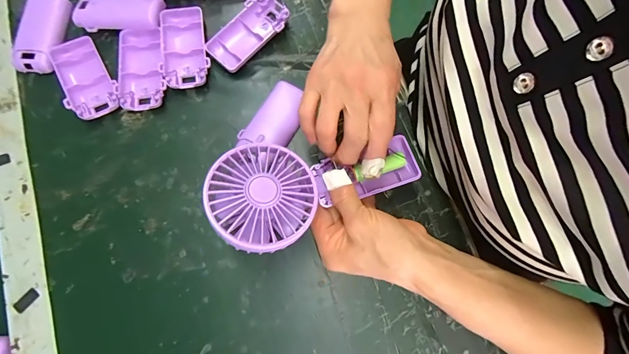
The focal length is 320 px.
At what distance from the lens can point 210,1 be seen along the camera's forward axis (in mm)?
371

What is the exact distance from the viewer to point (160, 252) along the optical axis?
311 mm

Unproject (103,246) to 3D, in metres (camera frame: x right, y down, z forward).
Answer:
(-0.205, 0.068, 0.312)

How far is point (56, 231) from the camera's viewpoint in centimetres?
31.5

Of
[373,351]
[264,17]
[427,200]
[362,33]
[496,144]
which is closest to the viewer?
[496,144]

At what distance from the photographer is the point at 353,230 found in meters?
0.24

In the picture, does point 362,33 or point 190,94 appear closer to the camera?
point 362,33

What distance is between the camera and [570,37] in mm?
176

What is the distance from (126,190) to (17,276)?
0.13 metres

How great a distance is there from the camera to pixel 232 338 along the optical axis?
29.4 centimetres

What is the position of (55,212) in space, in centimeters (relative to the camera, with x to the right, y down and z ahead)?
(-25.7, 3.5, 31.8)

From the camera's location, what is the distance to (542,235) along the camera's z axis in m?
0.20

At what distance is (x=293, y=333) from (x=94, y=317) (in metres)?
0.19

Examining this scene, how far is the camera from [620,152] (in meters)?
0.16

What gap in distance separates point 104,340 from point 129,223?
0.11 metres

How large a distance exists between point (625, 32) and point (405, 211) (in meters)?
0.20

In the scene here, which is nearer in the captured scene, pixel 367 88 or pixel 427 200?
pixel 367 88

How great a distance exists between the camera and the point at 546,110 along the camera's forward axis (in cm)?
18.9

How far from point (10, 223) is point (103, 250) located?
0.10m

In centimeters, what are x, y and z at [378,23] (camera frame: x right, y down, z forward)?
(5.3, -12.8, 26.7)

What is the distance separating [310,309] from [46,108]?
0.35 meters

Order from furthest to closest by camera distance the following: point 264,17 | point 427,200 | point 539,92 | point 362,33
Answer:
1. point 264,17
2. point 427,200
3. point 362,33
4. point 539,92

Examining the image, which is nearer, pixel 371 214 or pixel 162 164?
pixel 371 214
